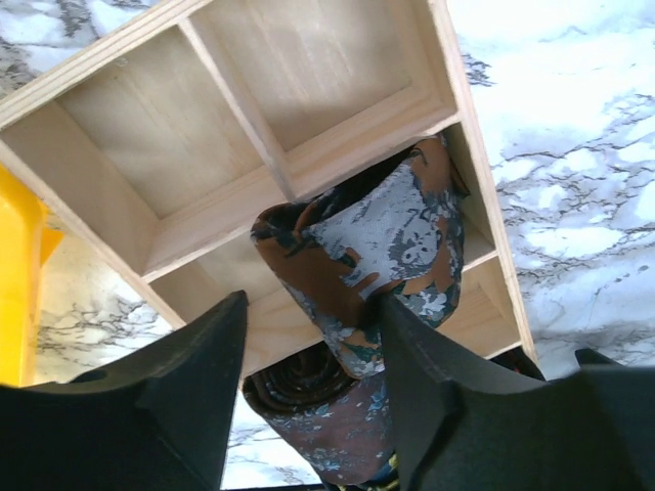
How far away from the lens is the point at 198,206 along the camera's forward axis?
0.666 ft

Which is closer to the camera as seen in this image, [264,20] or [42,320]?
[264,20]

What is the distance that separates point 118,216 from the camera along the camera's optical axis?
175 millimetres

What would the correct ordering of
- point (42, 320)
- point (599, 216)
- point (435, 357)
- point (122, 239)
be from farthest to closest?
point (599, 216) > point (42, 320) > point (122, 239) > point (435, 357)

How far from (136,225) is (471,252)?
0.529 feet

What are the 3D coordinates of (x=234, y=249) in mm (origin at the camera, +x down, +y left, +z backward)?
(-1, 55, -231)

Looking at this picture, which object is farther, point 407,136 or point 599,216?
point 599,216

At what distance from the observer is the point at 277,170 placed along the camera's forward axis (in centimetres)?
15.5

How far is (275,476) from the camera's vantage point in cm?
37.1

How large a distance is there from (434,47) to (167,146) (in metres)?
0.13

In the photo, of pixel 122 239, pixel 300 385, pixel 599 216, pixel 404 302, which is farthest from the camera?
pixel 599 216

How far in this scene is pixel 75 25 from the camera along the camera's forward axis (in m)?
0.16

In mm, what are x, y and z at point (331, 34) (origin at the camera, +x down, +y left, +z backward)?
(-97, 0, -179)

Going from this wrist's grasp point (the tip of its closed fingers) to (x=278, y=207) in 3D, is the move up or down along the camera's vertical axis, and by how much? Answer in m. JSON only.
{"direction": "up", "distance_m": 0.035}

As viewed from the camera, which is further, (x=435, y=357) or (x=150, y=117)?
(x=150, y=117)

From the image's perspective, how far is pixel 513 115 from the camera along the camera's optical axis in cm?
21.6

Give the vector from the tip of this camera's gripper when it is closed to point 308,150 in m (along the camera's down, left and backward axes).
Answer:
(-0.066, 0.004, -0.041)

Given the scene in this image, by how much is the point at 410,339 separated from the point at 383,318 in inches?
1.51

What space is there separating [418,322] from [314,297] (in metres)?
0.04

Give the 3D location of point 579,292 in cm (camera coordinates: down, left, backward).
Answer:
(3.2, -19.1, -30.4)

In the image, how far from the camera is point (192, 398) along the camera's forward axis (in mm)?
90

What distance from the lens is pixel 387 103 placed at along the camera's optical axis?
19.1 cm

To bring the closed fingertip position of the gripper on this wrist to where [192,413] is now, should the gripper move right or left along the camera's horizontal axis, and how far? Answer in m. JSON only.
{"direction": "left", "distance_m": 0.025}

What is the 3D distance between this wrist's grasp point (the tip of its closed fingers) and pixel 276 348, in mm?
75

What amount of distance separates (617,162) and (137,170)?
0.910ft

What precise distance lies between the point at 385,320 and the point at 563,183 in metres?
0.18

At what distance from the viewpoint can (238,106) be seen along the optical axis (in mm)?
141
